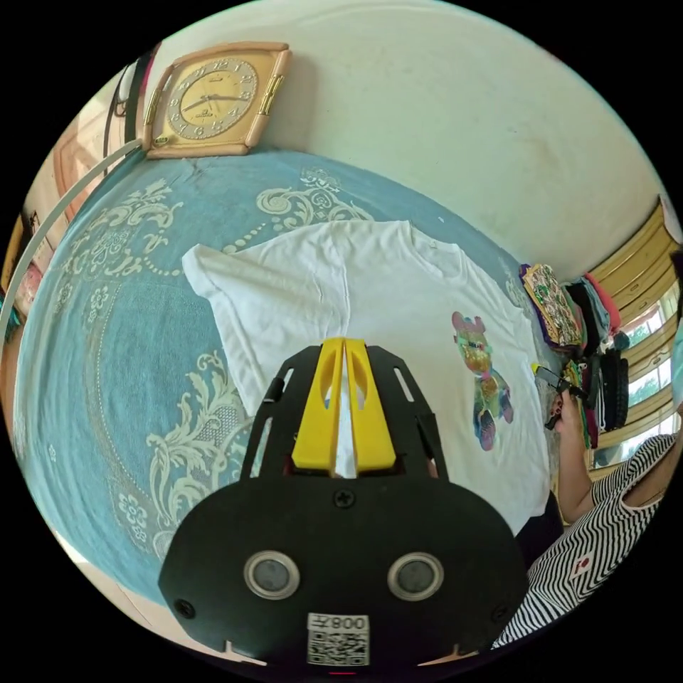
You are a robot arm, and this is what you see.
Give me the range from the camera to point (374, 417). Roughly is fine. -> Roughly 0.08 m.
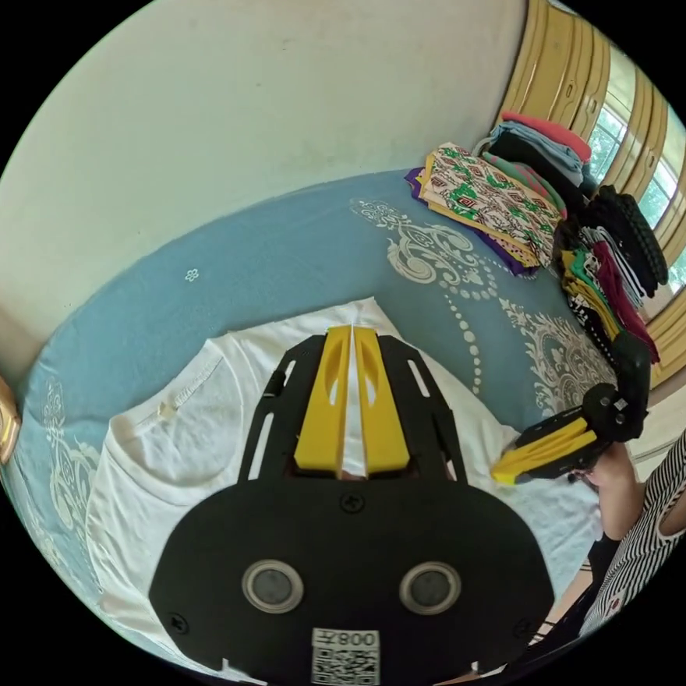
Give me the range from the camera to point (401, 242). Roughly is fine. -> Roughly 0.48 m.
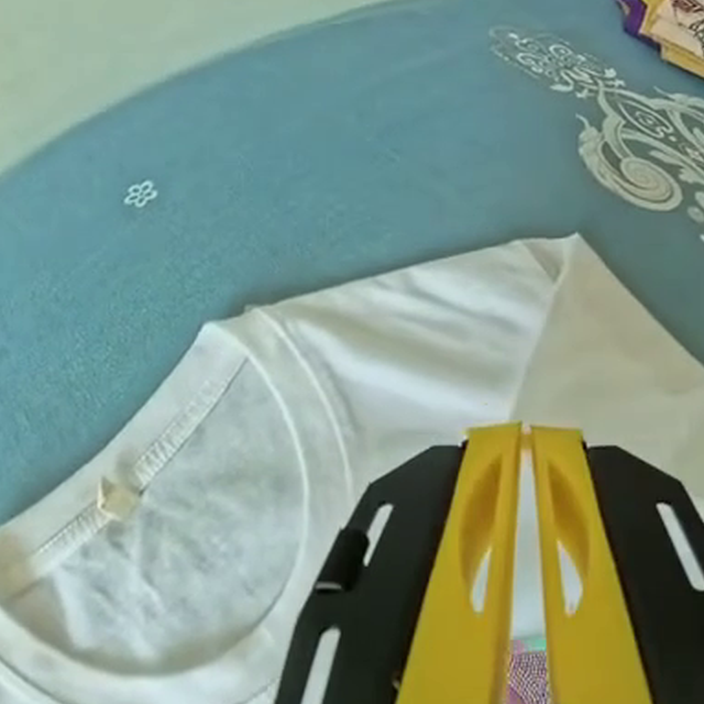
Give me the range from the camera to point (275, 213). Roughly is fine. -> Roughly 0.43 m.
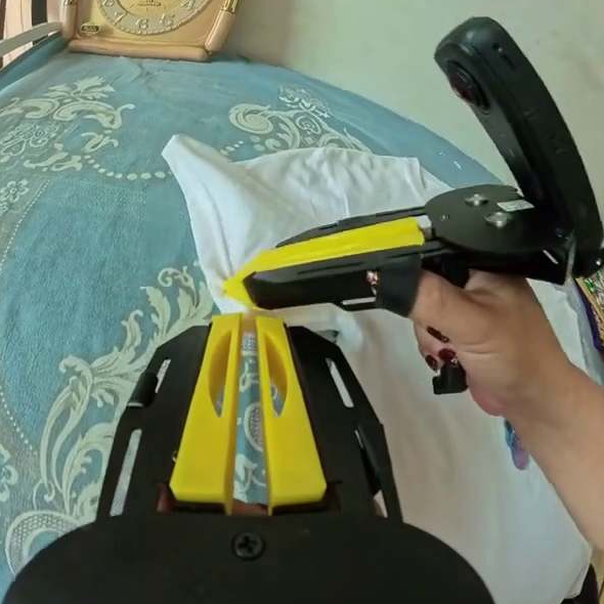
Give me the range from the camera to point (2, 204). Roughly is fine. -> Roughly 0.22 m.
